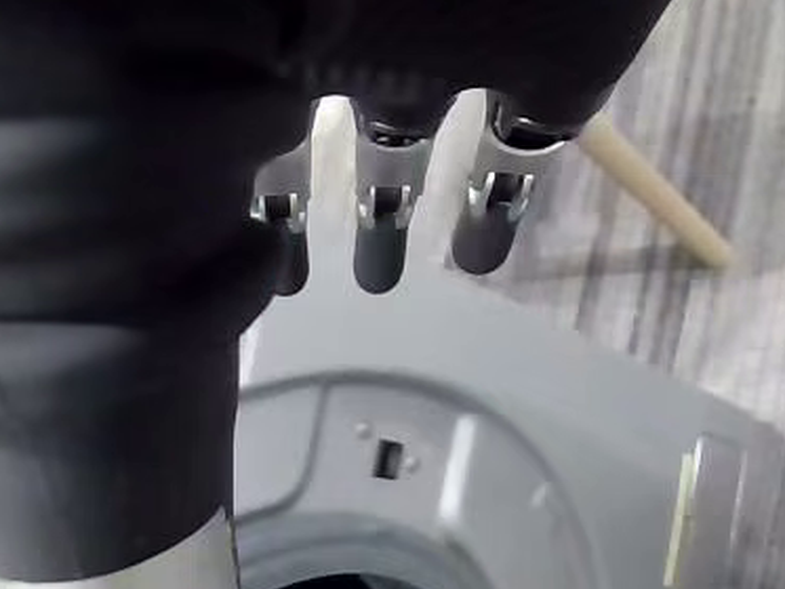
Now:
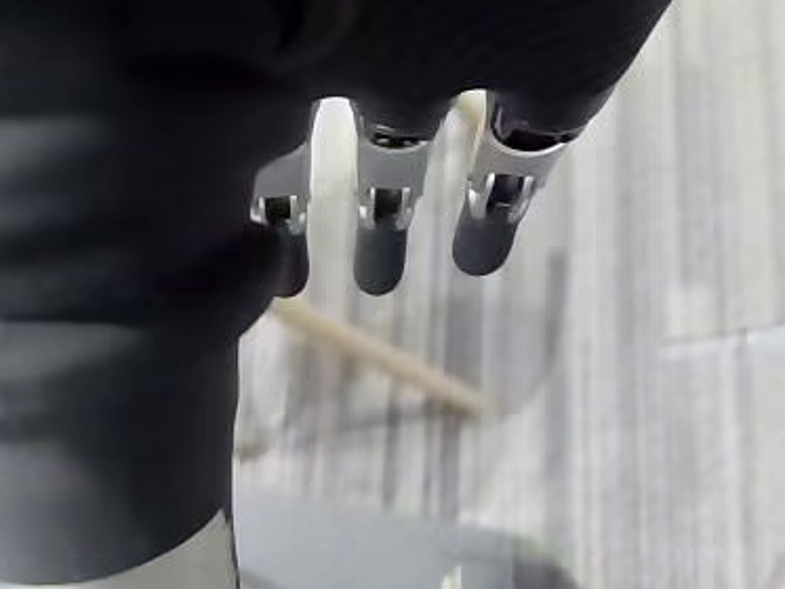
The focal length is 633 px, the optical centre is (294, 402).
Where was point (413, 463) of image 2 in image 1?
[617, 323]
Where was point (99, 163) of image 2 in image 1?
on the gripper
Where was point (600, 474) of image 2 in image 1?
out of view
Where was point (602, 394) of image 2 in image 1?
out of view
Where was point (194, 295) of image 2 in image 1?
on the gripper
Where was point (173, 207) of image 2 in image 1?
on the gripper
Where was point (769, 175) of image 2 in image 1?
out of view
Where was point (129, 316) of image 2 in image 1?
on the gripper
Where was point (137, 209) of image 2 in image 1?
on the gripper
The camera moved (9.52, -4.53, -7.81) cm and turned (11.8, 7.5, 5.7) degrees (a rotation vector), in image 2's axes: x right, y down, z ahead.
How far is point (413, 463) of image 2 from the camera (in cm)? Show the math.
In image 1: (617, 323)
Lens distortion: small
With the camera's turn undone = (617, 323) rotated by (-11.8, -7.5, -5.7) degrees = (514, 429)
Shift in x = 514 − 413 = 101 px
Pixels from centre = 514 − 294 = 220 px
Depth = (focal length × move right − pixels from centre × move ahead) / shift = (633 × 9.52 − 220 × (-7.81)) / 101 = (6026.16 − (-1718.2)) / 101 = 7744.36 / 101 = 76.7 cm
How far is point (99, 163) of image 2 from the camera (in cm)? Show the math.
In image 1: it moves with the camera, so can't triangulate
Depth by eye ≈ 4.6 cm
